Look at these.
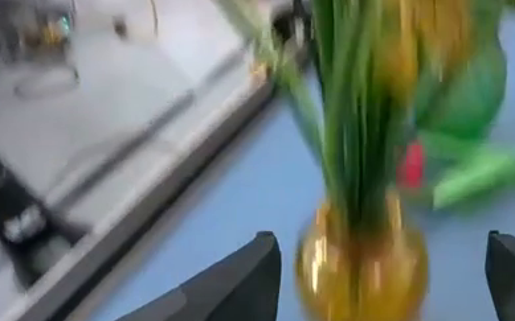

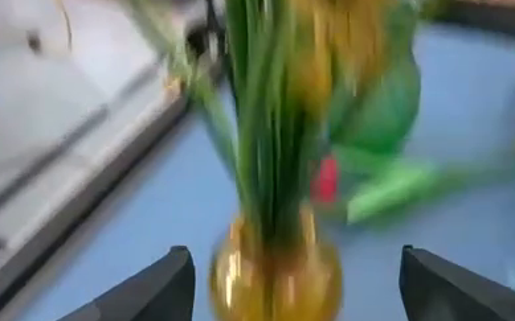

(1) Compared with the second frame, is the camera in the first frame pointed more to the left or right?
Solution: left
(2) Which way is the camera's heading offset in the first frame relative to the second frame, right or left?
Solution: left
